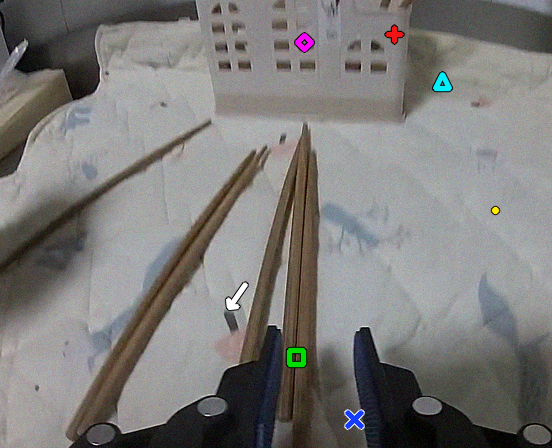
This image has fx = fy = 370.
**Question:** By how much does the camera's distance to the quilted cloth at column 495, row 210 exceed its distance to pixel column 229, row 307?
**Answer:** approx. 2.8cm

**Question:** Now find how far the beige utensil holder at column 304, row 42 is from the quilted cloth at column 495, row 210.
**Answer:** approx. 20.5cm

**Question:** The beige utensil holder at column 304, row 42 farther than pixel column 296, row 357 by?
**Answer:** approx. 13.0cm

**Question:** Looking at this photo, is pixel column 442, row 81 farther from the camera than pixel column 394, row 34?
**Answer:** yes

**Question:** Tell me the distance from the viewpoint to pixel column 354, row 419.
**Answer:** approx. 13.2cm

